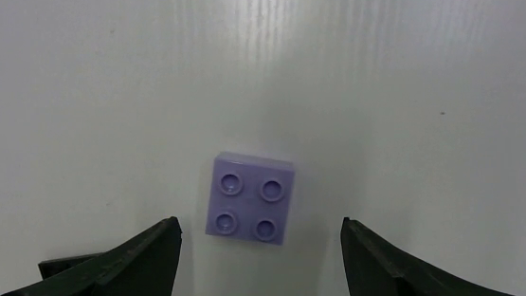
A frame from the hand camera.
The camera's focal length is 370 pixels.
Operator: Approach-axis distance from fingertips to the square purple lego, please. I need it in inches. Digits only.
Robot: 0.3
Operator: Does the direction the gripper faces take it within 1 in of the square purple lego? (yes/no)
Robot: yes
